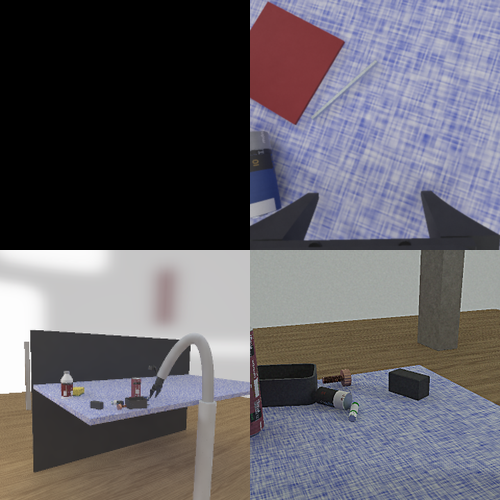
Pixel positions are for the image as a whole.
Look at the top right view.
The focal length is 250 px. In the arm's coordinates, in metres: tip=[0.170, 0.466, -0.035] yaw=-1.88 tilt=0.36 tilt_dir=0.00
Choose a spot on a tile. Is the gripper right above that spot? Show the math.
Tile: pixel (282, 62)
Going straight down, the gripper lands at: (371, 193)
Gap right in the picture ≈ -0.062 m
Gap up in the picture ≈ 0.090 m
Picture right, in the arm's axes = (cos(yaw), sin(yaw)) = (cos(-1.88), sin(-1.88)) = (-0.304, -0.953)
Picture up, in the arm's axes = (-sin(yaw), cos(yaw)) = (0.953, -0.304)
Move = gap right × picture right + gap up × picture up = -0.062 × (-0.304, -0.953) + 0.090 × (0.953, -0.304) = (0.105, 0.032) m
New position = tip + move = (0.170, 0.466) + (0.105, 0.032) = (0.275, 0.498) m
Distance to move = √(0.105² + 0.032²) = 0.110 m
Lined up (within 0.02 m)? 0.110 ≥ 0.02, so no
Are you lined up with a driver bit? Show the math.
Driver bit: pixel (344, 89)
Going straight down, the gripper lands at: (371, 193)
Gap right in the picture ≈ -0.017 m
Gap up in the picture ≈ 0.068 m
Picture right, in the arm's axes = (cos(yaw), sin(yaw)) = (cos(-1.88), sin(-1.88)) = (-0.304, -0.953)
Picture up, in the arm's axes = (-sin(yaw), cos(yaw)) = (0.953, -0.304)
Move = gap right × picture right + gap up × picture up = -0.017 × (-0.304, -0.953) + 0.068 × (0.953, -0.304) = (0.070, -0.004) m
New position = tip + move = (0.170, 0.466) + (0.070, -0.004) = (0.240, 0.462) m
Distance to move = √(0.070² + (-0.004)²) = 0.070 m
Lined up (within 0.02 m)? 0.070 ≥ 0.02, so no
